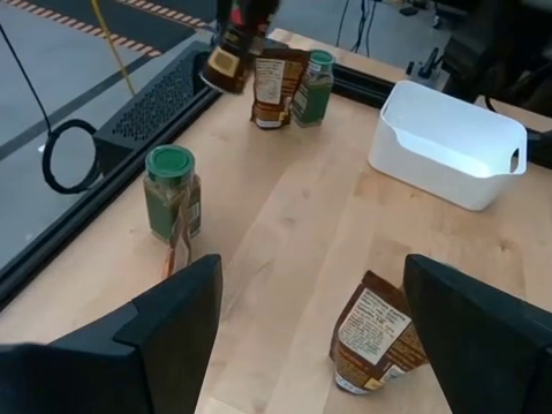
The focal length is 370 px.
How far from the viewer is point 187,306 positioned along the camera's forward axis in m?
0.08

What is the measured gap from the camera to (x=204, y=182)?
1.573 feet

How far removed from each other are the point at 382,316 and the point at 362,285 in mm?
28

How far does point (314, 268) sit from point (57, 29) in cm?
270.0

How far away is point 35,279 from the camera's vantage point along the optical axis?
14.15 inches

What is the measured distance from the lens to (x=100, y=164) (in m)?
0.97

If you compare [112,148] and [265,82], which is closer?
[265,82]

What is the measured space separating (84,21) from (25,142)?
4.181ft

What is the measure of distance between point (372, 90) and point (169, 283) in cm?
66.7

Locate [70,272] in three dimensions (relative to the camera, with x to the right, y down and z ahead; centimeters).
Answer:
(-20.5, 6.6, 37.0)

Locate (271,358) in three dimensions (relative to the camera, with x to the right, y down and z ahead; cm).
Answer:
(-0.4, 14.0, 34.3)

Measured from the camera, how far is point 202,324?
8.6cm

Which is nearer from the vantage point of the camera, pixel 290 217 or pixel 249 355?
pixel 249 355

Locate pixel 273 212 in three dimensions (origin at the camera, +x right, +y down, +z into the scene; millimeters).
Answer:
(-3, 7, 464)

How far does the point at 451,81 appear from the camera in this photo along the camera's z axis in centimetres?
60.8

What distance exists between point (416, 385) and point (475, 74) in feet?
1.51

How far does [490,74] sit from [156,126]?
2.466ft

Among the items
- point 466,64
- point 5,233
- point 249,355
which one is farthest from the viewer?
point 5,233

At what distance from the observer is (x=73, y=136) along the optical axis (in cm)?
167.7

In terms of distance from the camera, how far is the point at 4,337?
321mm

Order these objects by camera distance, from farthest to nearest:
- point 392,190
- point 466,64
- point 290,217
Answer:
point 466,64 → point 392,190 → point 290,217

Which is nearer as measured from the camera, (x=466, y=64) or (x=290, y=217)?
(x=290, y=217)

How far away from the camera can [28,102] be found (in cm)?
183.6
